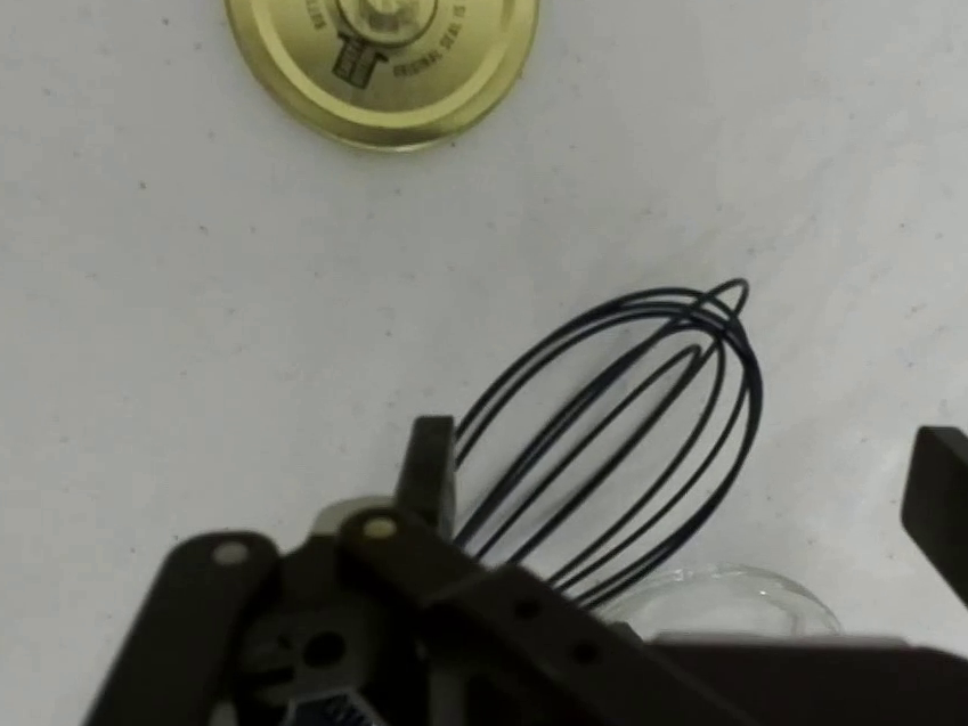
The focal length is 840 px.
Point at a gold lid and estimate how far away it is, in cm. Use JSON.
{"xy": [383, 26], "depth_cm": 17.6}
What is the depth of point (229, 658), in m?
0.089
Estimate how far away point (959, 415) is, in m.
0.252
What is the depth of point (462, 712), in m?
0.098
